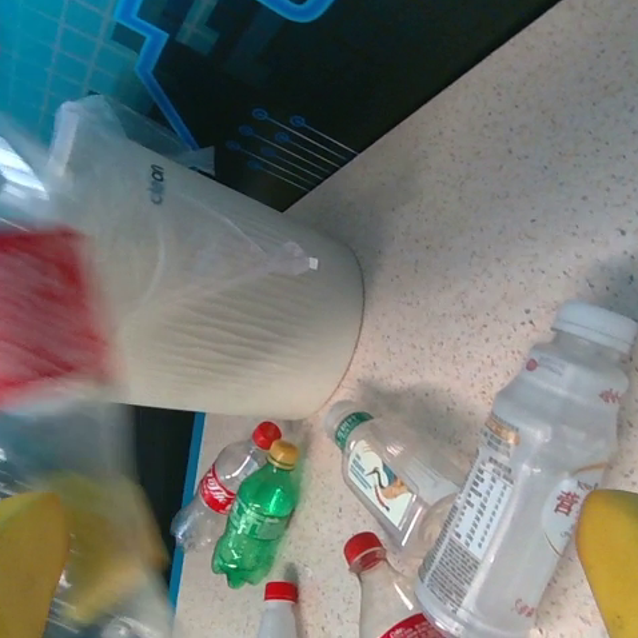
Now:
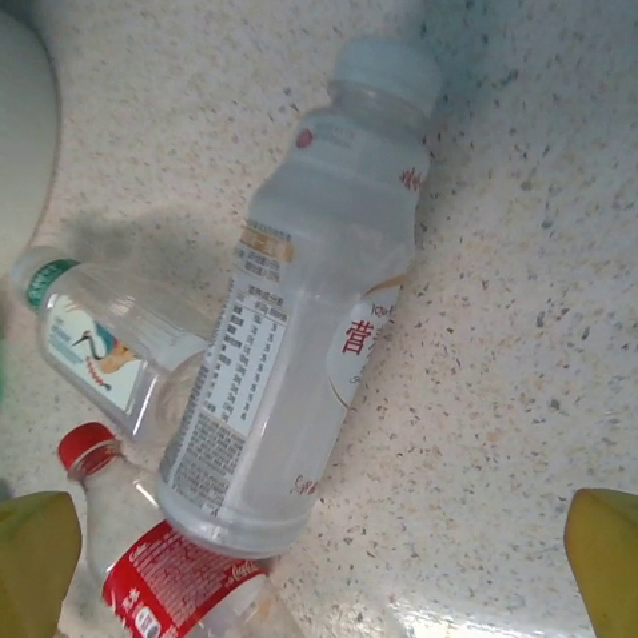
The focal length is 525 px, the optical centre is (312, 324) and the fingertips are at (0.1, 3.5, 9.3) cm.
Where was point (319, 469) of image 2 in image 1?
[535, 598]
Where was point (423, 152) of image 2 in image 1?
[623, 376]
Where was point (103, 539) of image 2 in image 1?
[370, 620]
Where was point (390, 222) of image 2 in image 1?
[592, 425]
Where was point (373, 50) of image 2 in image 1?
[583, 310]
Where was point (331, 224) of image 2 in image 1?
[547, 423]
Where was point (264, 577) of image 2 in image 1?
out of view
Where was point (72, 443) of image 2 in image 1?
[354, 545]
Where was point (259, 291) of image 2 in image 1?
[496, 461]
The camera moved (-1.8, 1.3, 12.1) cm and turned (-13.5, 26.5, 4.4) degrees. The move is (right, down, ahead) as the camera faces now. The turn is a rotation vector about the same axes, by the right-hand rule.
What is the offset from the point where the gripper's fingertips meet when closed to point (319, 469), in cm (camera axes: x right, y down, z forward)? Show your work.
Same point in image 1: (535, 598)
Lens distortion: small, but there's too little parallax to triangulate reliably
Estimated depth: about 20.6 cm
Right of the camera = (x - centre x) * depth / focal length = (319 - 312) * 20.6 / 525 = 0.3 cm
Down from the camera = (y - centre y) * depth / focal length = (469 - 324) * 20.6 / 525 = 5.7 cm
From the fingertips = (right, down, depth) - fingertips = (0.3, 5.7, 20.6) - (0.1, 3.5, 9.3) = (0.2, 2.2, 11.3) cm
If I closed now, would that point be between the fingertips? no
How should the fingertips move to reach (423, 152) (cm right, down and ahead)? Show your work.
Same point in image 1: (623, 376)
Lens distortion: small
Without the rotation = (623, 376) rotated by (13.5, -26.5, -4.4) degrees = (349, 239)
Parallax in y = 239 - 152 = 87 px
Pixels from centre = 239 - 324 = -85 px
Depth = (focal length * move down - pixels from centre * move ahead) / parallax = (525 * 1.3 - (-85) * 12.1) / 87 = (682.5 - (-1028.5)) / 87 = 1711 / 87 = 19.7 cm
Right of the camera = (x - centre x) * depth / focal length = (423 - 312) * 19.7 / 525 = 4.2 cm
Down from the camera = (y - centre y) * depth / focal length = (152 - 324) * 19.7 / 525 = -6.5 cm
From the fingertips = (right, down, depth) - fingertips = (4.2, -6.5, 19.7) - (0.1, 3.5, 9.3) = (4.1, -10.0, 10.4) cm
If I closed now, would that point be between the fingertips? no
